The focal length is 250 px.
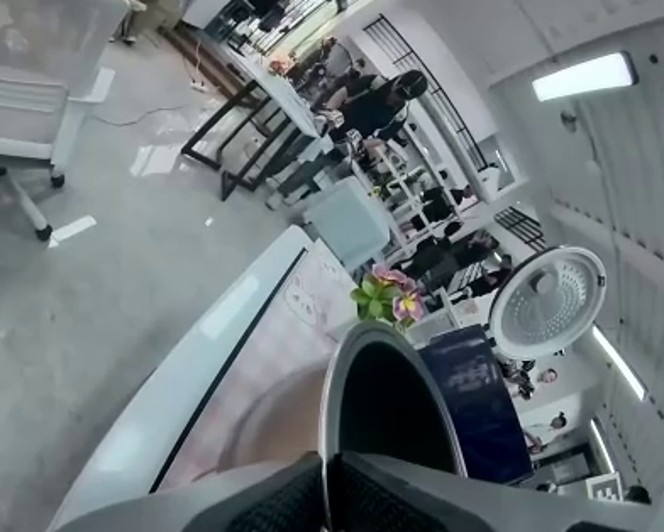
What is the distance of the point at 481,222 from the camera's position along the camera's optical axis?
353.8 cm

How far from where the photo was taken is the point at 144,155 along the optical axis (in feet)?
4.50

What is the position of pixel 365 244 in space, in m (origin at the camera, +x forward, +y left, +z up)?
(2.303, -0.290, 0.191)

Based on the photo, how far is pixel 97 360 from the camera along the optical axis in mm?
656

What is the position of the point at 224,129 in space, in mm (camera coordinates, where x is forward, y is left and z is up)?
(2284, 979, 1318)

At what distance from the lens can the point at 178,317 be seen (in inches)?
40.10

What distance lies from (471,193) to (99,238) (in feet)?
13.41

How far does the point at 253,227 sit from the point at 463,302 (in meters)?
3.15

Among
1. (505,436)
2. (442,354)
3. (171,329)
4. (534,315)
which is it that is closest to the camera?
(505,436)

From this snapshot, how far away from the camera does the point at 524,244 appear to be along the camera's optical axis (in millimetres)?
4137

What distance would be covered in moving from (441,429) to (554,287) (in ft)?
1.36

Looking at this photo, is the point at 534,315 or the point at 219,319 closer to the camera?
the point at 219,319

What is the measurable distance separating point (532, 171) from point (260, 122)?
3667 mm

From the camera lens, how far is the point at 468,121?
4001 millimetres

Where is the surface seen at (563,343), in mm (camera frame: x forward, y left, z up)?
(450, -524, -143)

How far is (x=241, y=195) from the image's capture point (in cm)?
194.1

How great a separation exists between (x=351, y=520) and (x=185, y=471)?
0.481 feet

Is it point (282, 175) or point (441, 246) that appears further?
point (441, 246)

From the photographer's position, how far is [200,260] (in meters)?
1.31

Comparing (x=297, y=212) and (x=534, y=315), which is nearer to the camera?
(x=534, y=315)

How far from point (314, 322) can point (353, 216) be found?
1914 millimetres

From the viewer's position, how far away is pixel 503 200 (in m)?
3.42

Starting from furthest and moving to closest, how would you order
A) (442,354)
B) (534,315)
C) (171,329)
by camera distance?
(171,329)
(534,315)
(442,354)
